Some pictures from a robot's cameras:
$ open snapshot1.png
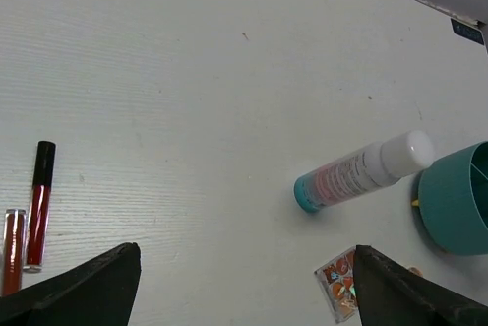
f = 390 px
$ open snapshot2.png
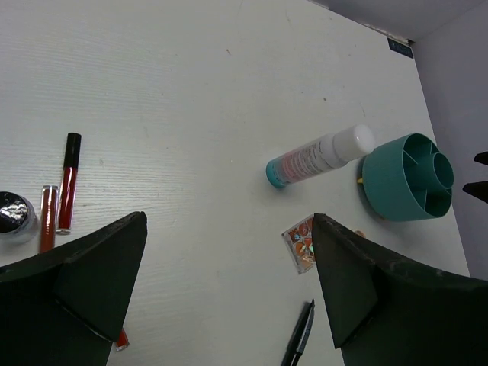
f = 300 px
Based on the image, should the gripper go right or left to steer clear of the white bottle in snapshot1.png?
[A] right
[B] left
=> [B]
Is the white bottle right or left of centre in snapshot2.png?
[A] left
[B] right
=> [B]
